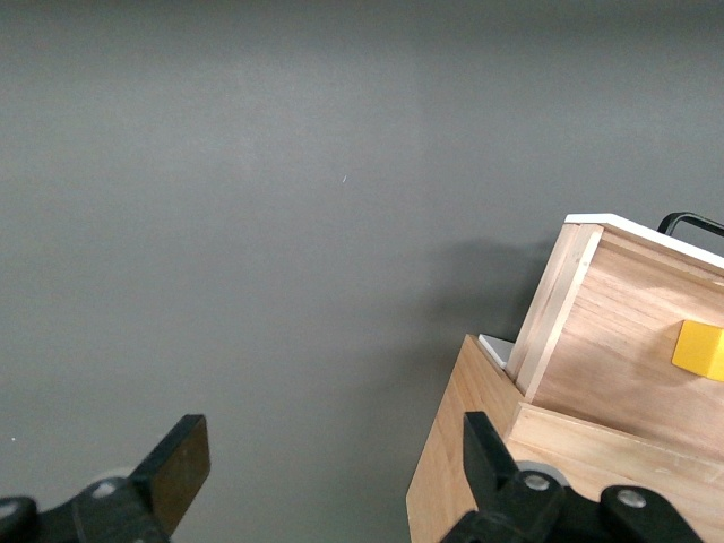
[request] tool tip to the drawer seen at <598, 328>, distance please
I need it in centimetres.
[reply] The gap is 40.4 cm.
